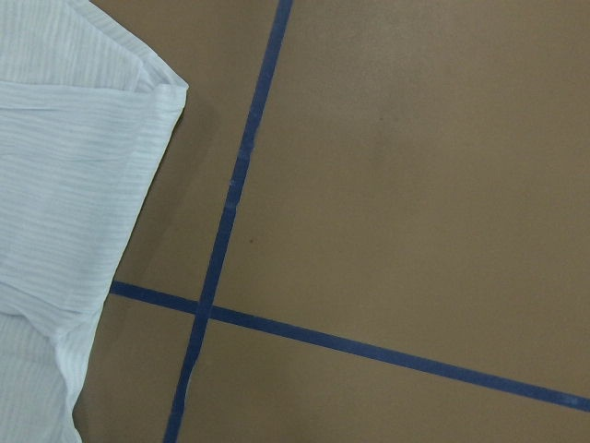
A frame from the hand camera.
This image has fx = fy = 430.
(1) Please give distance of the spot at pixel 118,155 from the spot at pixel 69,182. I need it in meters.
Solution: Roughly 0.041 m.
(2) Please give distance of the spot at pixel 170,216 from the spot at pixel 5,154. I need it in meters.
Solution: Roughly 0.125 m.
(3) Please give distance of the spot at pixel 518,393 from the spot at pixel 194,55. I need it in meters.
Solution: Roughly 0.345 m.
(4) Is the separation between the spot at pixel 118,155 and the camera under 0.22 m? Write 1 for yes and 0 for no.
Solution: 0
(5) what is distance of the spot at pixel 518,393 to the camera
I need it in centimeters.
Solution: I'd estimate 31.7 cm.
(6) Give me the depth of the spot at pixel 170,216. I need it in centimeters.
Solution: It's 30.9 cm away.
